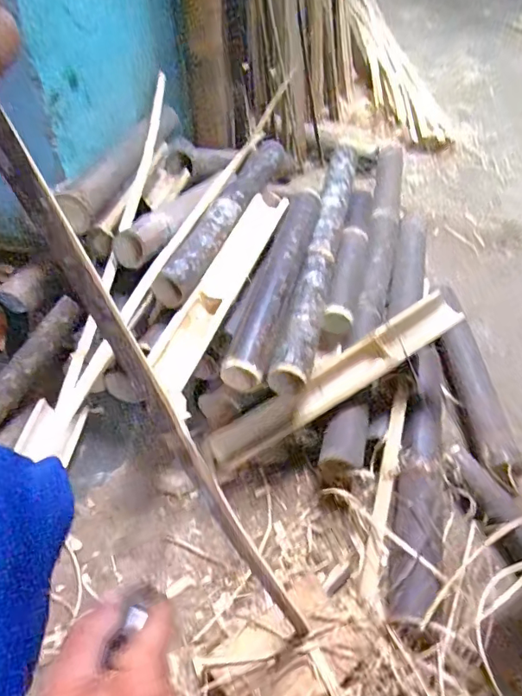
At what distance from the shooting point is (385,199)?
45.23 inches

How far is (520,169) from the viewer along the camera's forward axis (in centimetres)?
144.9

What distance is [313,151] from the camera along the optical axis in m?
1.466

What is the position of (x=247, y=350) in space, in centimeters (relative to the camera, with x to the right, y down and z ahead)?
(-1.8, 0.3, 67.7)

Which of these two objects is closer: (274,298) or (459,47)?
(274,298)

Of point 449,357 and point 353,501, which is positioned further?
point 449,357

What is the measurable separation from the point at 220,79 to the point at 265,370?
0.875m

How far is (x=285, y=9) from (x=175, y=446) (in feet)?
4.210

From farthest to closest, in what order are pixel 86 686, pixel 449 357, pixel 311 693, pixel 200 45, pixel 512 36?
1. pixel 512 36
2. pixel 200 45
3. pixel 449 357
4. pixel 311 693
5. pixel 86 686

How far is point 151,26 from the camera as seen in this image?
2.762 ft

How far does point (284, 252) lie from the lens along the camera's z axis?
841 mm

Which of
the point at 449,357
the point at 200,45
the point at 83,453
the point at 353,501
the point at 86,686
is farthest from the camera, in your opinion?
the point at 200,45

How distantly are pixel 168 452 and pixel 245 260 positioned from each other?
0.343 metres

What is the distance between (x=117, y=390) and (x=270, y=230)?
39.1 cm

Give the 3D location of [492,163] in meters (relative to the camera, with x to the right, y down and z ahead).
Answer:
(0.684, -0.546, 1.461)

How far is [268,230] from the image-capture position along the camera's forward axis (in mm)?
890

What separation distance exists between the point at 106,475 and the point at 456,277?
33.39 inches

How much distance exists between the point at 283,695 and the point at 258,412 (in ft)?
1.202

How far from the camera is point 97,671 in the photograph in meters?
0.275

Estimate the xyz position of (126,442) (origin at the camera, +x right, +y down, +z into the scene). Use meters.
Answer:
(-0.221, 0.156, 0.814)

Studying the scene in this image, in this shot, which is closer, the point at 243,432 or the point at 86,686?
the point at 86,686

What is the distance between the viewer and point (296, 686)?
562 mm

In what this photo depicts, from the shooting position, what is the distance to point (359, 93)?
5.503ft
